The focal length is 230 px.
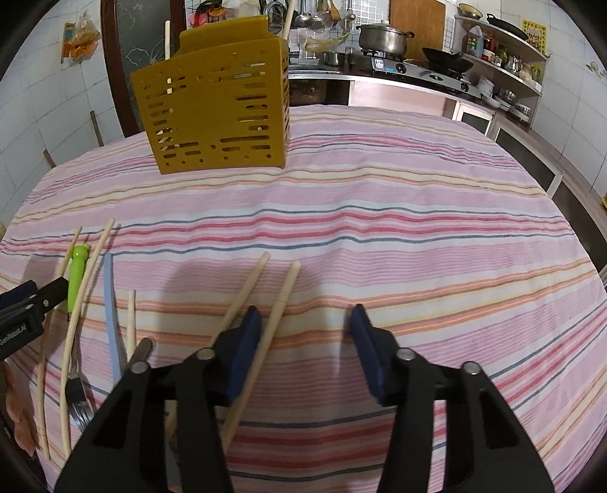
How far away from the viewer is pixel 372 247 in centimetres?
15.2

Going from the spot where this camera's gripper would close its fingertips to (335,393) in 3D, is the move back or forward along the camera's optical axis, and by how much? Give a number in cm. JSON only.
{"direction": "back", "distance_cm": 3.4}

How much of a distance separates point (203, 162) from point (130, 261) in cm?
13.1

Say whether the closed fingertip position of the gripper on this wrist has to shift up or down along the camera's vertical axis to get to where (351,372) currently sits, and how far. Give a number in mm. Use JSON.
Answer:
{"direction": "down", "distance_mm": 24}

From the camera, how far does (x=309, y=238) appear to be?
157 millimetres

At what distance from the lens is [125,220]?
174 millimetres

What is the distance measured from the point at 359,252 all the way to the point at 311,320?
56mm

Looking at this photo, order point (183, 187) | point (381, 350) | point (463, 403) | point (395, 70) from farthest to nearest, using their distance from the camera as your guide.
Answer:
point (395, 70)
point (183, 187)
point (381, 350)
point (463, 403)

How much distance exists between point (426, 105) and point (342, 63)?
0.538m

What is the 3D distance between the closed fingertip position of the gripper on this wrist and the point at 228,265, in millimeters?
57

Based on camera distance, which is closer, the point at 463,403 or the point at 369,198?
the point at 463,403

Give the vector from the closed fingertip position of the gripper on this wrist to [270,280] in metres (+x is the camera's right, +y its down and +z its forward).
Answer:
(-0.021, -0.018, 0.007)

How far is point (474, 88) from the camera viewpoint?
2.609 ft

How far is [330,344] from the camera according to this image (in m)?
0.112

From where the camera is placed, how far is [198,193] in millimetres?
193

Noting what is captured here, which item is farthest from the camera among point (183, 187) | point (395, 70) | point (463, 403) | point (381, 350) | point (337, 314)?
point (395, 70)

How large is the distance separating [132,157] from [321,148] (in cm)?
28.0

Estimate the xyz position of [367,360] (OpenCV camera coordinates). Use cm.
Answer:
(2.5, 4.4, 8.3)

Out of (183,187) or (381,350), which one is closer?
(381,350)

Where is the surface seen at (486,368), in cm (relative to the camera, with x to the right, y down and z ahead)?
(10.8, 7.1, 9.3)

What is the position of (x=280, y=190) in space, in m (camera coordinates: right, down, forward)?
(-0.020, -0.048, 0.190)

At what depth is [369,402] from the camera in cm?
9.1

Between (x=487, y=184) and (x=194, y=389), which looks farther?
(x=487, y=184)

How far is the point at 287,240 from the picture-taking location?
0.156m

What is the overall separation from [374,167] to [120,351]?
0.261m

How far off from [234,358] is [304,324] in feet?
0.166

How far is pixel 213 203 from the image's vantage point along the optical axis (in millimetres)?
182
